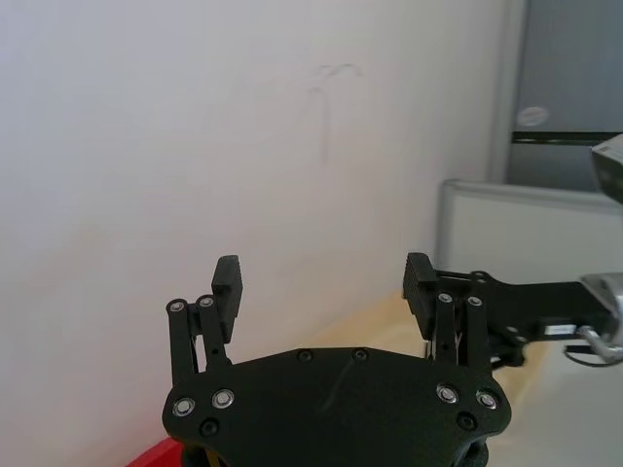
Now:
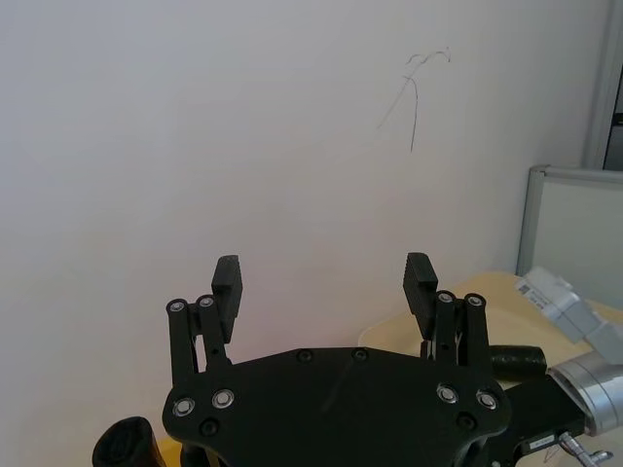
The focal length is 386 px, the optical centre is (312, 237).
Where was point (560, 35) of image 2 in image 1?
[462, 57]
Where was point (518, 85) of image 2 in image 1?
[427, 101]
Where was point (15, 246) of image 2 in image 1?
out of view
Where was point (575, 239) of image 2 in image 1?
[484, 249]
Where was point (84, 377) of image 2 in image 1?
out of view
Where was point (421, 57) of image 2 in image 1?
[332, 69]
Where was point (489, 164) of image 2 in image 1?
[403, 178]
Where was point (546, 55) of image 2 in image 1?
[452, 75]
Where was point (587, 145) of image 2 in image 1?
[491, 160]
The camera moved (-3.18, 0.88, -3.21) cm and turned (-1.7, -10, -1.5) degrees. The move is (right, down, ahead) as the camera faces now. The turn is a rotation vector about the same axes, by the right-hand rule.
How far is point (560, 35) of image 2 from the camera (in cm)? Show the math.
Same point in image 1: (462, 57)
Lens distortion: small
Without the rotation = (462, 57) rotated by (1.7, 10, 1.5) degrees = (555, 31)
Shift in x = 555 − 560 = -5 px, too small to triangulate
Depth ≈ 77.3 cm
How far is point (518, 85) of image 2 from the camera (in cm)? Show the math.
Same point in image 1: (427, 101)
Lens distortion: small
Without the rotation = (427, 101) rotated by (1.7, 10, 1.5) degrees = (511, 82)
Shift in x = 511 − 518 = -7 px, too small to triangulate
Depth ≈ 73.1 cm
